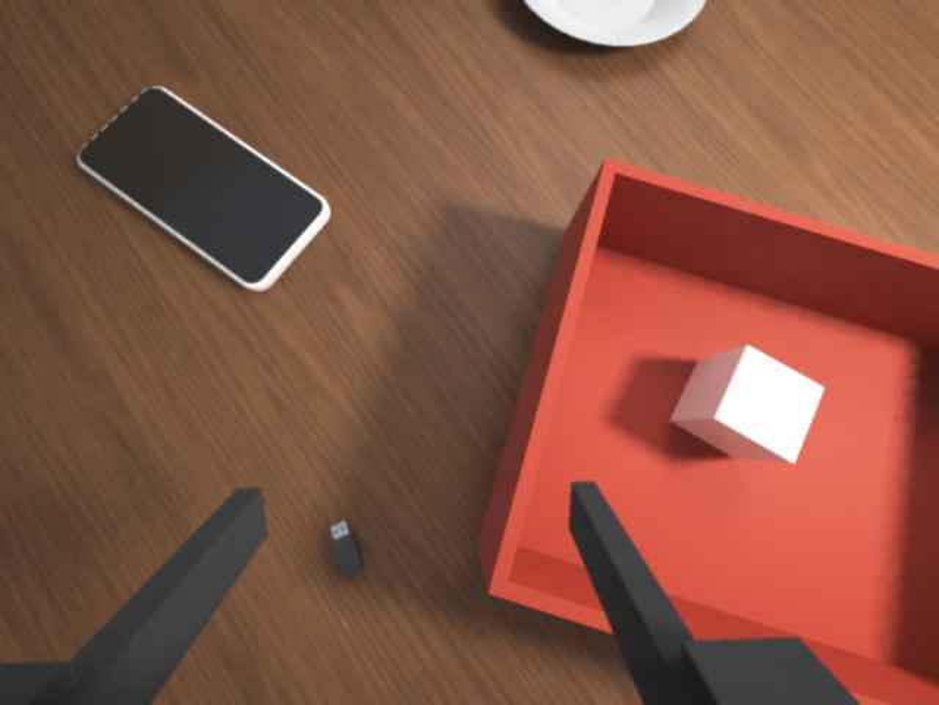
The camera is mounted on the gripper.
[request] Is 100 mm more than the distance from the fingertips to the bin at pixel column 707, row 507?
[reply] no
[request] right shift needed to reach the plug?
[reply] no
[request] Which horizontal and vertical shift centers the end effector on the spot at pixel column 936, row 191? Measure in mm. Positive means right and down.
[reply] (335, -107)
